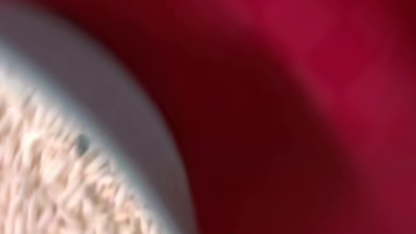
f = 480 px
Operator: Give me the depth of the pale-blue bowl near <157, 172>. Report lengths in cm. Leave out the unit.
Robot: 10.3
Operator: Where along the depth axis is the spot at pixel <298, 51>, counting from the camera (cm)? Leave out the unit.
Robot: 9.9
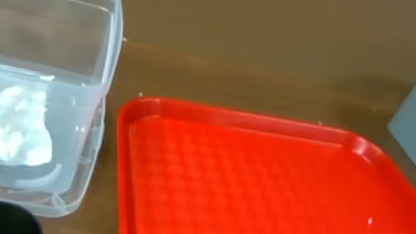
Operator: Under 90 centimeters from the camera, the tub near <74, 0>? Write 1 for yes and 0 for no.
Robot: 1
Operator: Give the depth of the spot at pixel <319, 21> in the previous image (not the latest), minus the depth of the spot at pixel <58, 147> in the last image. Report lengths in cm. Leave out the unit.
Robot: -22.2
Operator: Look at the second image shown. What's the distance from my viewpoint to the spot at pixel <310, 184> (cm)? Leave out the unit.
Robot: 45.5
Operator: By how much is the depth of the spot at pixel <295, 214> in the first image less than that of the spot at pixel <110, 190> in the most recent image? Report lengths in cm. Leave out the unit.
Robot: 25.7
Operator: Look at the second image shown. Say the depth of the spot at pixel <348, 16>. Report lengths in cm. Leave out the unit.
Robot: 61.3
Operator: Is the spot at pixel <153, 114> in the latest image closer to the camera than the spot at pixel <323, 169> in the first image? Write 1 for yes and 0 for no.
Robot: 0
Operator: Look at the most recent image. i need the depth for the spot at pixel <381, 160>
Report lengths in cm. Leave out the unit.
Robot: 51.6
